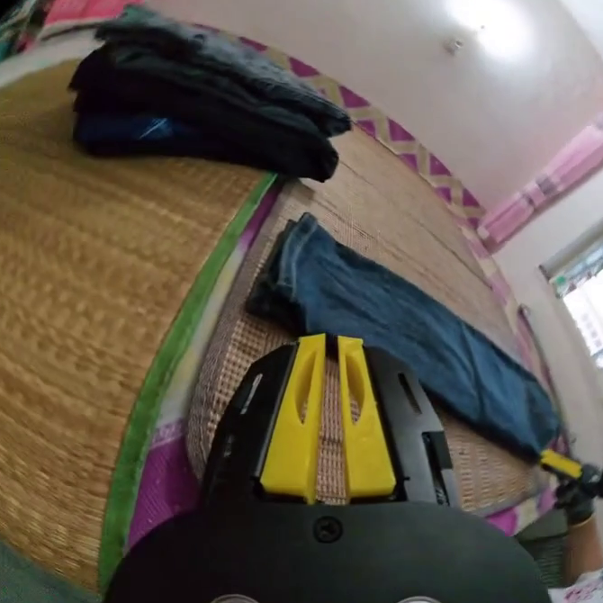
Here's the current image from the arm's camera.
- the spot at (246, 345) vs the spot at (195, 163) closest: the spot at (246, 345)
- the spot at (370, 116) depth from viewpoint: 1.419 meters
- viewer distance to the spot at (298, 320): 0.237 meters
- the spot at (216, 386) distance to camera: 0.174 meters
- lens-to-spot at (243, 125) distance: 0.284 meters
- spatial distance the spot at (232, 168) to the spot at (370, 116): 1.609 meters
